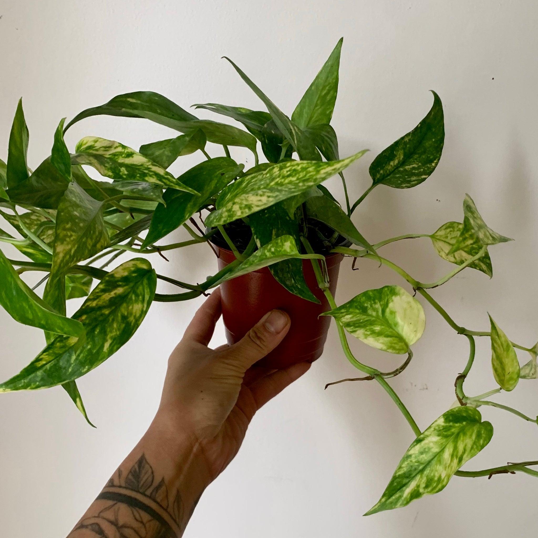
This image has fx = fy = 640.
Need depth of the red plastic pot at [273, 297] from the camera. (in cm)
60.5 cm

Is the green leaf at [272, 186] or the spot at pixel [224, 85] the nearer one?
the green leaf at [272, 186]

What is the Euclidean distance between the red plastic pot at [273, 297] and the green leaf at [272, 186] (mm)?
189 mm

